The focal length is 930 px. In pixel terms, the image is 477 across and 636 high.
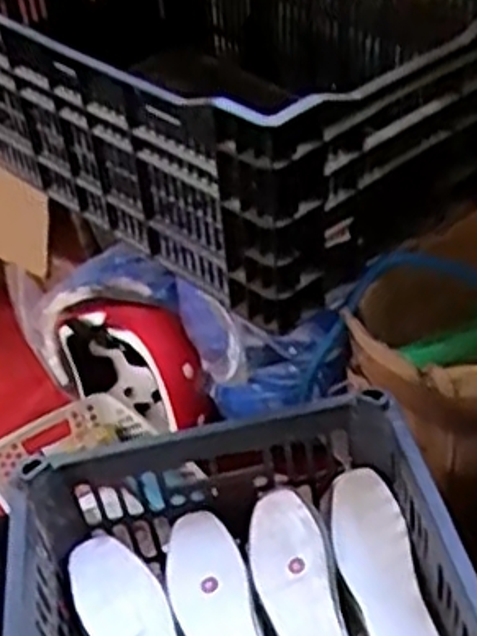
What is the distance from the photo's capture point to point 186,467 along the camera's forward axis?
82.7cm

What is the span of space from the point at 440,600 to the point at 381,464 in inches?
6.53

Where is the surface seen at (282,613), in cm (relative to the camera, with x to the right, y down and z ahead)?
(3.7, 25.3, 77.3)

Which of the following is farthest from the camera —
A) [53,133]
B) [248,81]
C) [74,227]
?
[248,81]

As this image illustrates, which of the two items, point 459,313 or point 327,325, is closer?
point 327,325

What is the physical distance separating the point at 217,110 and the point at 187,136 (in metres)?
0.109

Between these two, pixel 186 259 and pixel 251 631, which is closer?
pixel 251 631

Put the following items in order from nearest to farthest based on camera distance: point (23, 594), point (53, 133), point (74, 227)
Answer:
point (23, 594) < point (53, 133) < point (74, 227)

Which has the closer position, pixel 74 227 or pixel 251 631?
pixel 251 631

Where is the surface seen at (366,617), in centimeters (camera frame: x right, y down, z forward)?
(10.8, 25.5, 76.4)

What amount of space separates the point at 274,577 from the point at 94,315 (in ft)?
1.579

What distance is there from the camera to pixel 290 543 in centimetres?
80.8

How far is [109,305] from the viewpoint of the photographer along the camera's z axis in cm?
119.6

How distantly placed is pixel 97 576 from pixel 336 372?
348 mm

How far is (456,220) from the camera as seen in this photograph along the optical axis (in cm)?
106.2

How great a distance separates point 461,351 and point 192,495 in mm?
343

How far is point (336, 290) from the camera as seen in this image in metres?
0.949

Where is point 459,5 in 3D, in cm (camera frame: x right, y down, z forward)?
(24.8, -34.7, 106.2)

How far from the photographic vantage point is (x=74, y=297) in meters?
1.183

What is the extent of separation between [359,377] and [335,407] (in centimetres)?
13.6

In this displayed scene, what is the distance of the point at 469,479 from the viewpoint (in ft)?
2.910

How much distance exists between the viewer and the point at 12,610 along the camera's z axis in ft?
2.217

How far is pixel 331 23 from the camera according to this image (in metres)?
1.273
